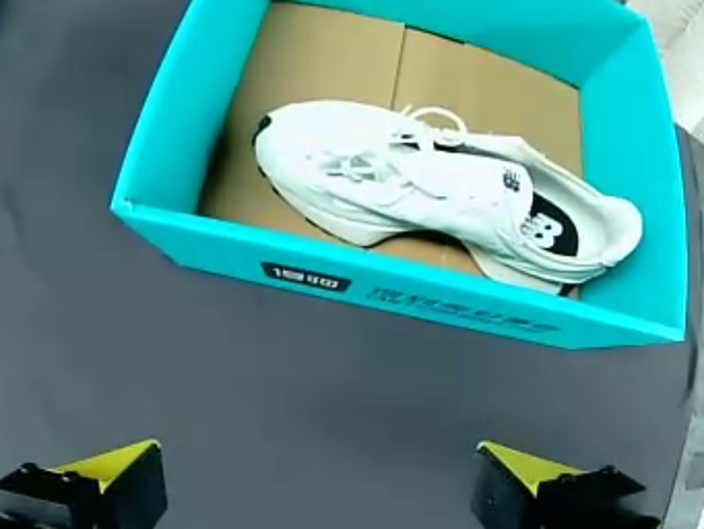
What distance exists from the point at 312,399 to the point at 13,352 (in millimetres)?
281

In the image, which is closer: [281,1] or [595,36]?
[595,36]

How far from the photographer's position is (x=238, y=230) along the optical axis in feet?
0.687

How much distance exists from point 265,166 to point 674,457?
0.529 meters

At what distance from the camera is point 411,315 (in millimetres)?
339

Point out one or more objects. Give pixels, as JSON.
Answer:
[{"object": "box", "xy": [455, 302]}]

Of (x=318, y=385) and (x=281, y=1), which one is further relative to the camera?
(x=281, y=1)

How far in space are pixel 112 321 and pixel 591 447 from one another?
1.498 ft

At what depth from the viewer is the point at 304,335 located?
33.9 centimetres

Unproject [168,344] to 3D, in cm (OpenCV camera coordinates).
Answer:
(-14.8, 6.3, 32.4)

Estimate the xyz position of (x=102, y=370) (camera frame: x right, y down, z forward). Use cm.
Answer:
(-20.8, 8.7, 31.2)

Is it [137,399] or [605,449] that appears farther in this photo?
[605,449]

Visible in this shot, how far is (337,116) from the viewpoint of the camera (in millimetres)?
304

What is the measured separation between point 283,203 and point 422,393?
194 mm

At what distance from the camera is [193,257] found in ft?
0.944

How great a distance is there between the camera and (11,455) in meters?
0.282

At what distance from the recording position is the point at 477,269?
359 millimetres

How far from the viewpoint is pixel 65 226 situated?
330 mm
